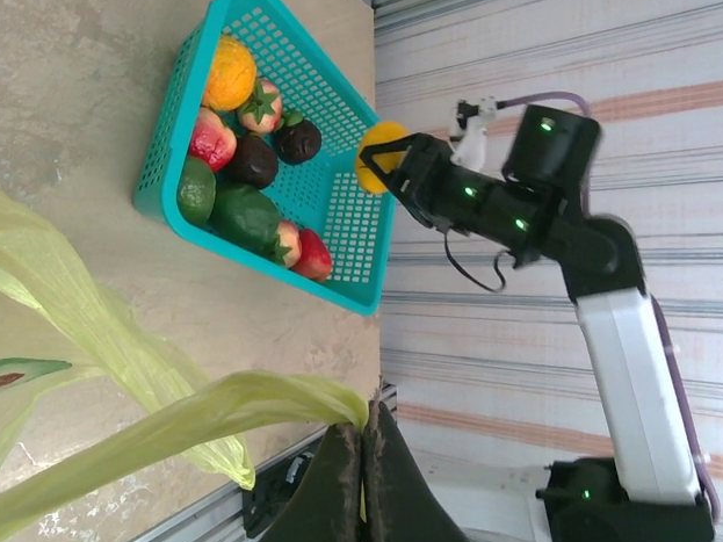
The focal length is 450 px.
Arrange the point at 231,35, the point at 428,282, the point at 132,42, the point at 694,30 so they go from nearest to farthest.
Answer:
the point at 132,42 → the point at 231,35 → the point at 694,30 → the point at 428,282

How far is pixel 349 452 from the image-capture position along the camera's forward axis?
7.6 centimetres

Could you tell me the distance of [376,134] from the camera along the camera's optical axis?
49.9cm

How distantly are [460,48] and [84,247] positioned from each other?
0.696 metres

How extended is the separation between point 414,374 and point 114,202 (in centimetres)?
63.5

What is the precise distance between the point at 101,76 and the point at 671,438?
0.567 meters

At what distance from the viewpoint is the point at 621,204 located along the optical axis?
0.692 m

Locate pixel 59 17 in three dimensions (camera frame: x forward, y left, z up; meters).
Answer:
(0.364, 0.249, 0.209)

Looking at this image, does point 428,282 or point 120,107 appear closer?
point 120,107

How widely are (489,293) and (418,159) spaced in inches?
16.72

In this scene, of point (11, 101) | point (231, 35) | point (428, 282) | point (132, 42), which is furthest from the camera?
point (428, 282)

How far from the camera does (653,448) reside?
0.364 m

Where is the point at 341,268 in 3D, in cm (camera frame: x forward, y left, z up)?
(64.4, 2.8, 0.3)

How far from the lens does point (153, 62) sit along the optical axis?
43.9cm

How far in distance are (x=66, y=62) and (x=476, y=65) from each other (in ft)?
2.097

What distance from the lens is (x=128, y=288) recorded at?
420mm

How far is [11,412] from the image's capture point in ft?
1.109

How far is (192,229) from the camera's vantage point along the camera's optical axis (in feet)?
1.168

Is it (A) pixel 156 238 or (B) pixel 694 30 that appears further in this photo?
(B) pixel 694 30

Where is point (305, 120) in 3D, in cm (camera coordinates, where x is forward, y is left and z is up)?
(55.9, 6.9, 18.7)

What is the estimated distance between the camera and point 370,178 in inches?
19.77

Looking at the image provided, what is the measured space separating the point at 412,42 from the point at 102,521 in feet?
2.803
